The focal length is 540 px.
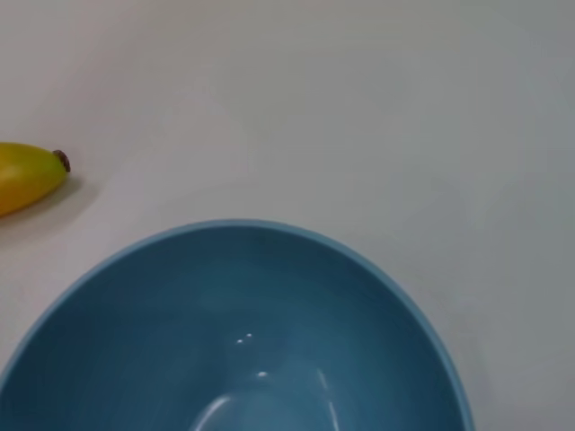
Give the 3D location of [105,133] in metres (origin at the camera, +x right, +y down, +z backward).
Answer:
(-0.103, -0.046, -0.300)

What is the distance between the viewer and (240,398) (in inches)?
9.86

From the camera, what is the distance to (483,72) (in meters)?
0.300

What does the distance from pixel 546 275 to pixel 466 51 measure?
0.133m

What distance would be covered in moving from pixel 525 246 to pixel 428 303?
0.053 m

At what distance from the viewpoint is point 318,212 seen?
267 mm

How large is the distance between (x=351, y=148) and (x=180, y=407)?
150 mm

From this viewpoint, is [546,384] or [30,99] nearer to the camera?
[546,384]

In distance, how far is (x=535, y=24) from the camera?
0.312 m

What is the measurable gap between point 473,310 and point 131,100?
21.3 centimetres

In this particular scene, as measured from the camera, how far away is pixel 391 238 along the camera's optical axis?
26.0 centimetres

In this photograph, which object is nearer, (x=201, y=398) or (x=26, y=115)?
(x=201, y=398)

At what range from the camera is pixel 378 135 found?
0.286 meters

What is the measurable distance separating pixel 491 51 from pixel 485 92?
29 mm

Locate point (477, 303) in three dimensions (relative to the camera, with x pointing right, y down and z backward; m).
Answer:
(0.084, 0.039, -0.250)

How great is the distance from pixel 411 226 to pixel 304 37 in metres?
0.134

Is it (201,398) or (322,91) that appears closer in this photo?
(201,398)

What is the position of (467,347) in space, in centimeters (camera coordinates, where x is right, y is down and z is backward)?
(7.7, 5.8, -24.3)

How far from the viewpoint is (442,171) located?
0.275 meters

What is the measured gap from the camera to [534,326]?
9.60 inches

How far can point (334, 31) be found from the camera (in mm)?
320
